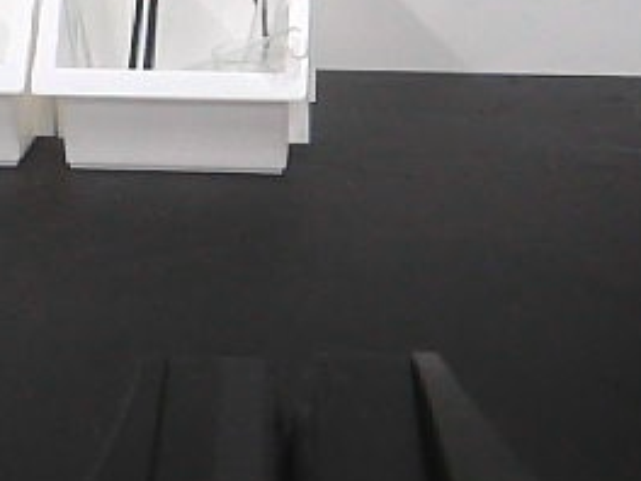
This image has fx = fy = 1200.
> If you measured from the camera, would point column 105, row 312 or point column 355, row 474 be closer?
point column 355, row 474
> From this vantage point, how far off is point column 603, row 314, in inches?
21.9
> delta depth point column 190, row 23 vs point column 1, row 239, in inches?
5.1
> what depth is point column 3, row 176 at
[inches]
26.8
